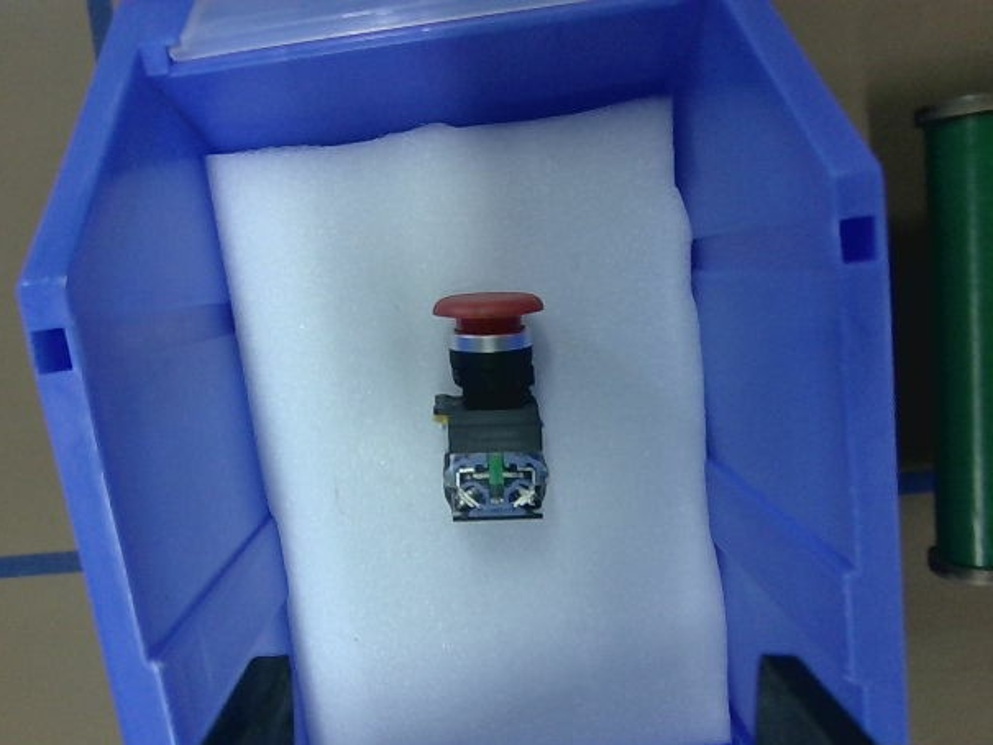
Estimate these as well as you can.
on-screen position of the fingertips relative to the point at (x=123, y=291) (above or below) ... below
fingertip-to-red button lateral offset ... 11 mm to the left
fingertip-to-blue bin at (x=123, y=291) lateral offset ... 109 mm to the left
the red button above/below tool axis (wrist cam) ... 75 mm up
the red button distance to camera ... 249 mm
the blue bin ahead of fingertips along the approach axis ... 57 mm
